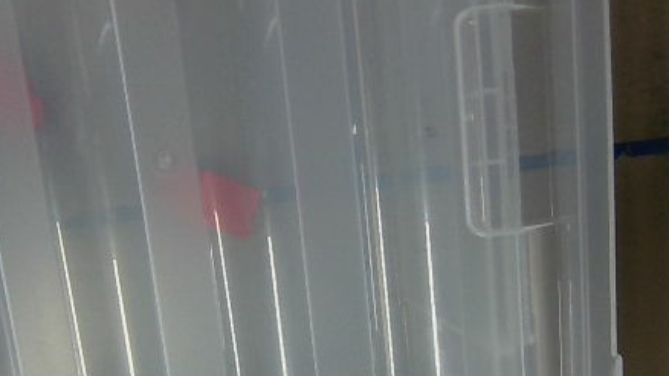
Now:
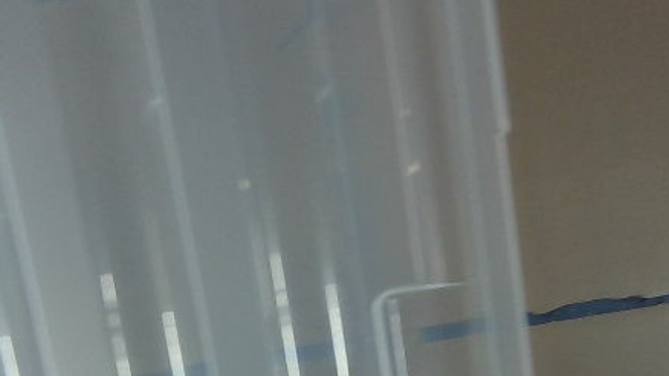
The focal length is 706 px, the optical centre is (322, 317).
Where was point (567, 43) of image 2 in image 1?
out of view
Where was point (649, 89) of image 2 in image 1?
out of view
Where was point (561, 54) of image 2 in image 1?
out of view
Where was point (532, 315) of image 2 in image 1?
out of view
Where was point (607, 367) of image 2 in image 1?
out of view
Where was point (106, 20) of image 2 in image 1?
out of view
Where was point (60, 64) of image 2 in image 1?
out of view
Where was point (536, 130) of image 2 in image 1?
out of view
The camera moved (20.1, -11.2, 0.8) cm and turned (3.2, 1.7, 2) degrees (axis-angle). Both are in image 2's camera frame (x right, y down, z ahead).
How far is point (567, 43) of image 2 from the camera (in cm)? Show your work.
In image 1: out of view, so can't triangulate
Estimated depth ≈ 43.1 cm
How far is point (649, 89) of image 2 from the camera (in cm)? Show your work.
In image 1: out of view, so can't triangulate
Estimated depth ≈ 43.7 cm
